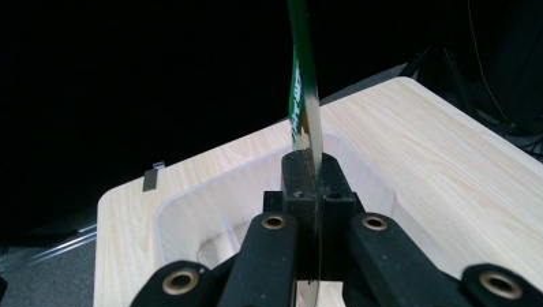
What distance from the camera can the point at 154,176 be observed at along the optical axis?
1.626ft

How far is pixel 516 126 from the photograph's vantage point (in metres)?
1.223

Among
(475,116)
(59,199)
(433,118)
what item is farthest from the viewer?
(475,116)

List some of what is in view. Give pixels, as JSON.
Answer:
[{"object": "bag", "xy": [302, 90]}, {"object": "clear plastic container", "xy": [193, 218]}]

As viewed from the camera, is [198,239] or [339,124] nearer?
[198,239]

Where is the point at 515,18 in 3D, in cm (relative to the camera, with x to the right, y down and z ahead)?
(89.7, -49.8, 106.5)

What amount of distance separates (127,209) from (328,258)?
0.450 m

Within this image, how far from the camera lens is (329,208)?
0.074m

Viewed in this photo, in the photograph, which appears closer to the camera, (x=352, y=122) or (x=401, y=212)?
(x=401, y=212)

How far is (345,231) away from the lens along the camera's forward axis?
74mm

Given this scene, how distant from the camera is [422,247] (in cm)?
34.4

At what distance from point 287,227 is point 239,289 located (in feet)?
0.069

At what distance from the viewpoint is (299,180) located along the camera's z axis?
0.285ft

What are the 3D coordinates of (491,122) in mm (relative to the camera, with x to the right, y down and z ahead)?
(998, -143, 1313)

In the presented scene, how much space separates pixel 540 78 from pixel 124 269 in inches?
56.55

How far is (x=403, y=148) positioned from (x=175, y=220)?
0.344 metres

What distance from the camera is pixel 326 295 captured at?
32.5 centimetres

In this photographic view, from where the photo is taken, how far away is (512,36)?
43.21 inches
